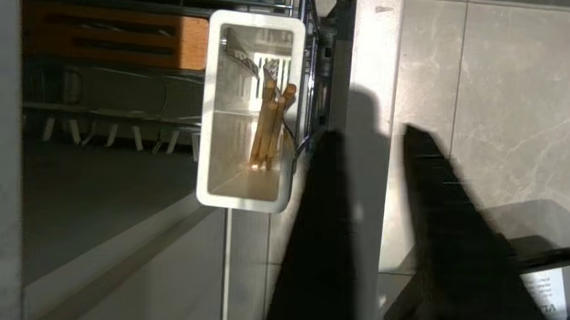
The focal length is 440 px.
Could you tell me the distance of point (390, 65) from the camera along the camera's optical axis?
0.15 metres

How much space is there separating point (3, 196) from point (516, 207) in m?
0.91

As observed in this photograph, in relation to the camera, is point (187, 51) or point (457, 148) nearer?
point (187, 51)

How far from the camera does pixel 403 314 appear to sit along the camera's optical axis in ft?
2.94

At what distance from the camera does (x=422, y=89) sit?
846 millimetres

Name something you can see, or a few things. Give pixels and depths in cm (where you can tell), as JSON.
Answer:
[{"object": "grey spoon", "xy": [233, 41], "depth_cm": 38.1}, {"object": "white caddy", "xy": [249, 113]}]

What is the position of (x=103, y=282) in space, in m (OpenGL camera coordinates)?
(-0.113, -0.077, -0.286)

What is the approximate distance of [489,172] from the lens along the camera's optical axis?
0.85 m

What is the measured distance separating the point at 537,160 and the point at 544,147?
29mm

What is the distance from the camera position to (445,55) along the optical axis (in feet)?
2.72

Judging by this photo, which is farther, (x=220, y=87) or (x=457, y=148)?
(x=457, y=148)

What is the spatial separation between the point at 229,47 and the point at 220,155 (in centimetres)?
9.3

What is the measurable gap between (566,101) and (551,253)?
0.32 metres

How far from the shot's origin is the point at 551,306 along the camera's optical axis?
2.158 feet

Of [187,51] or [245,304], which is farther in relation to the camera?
[245,304]

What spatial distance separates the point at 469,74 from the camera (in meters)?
0.83

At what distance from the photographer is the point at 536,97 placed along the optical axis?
81.3cm

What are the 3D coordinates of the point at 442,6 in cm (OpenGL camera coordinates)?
(30.4, 29.7, -81.1)
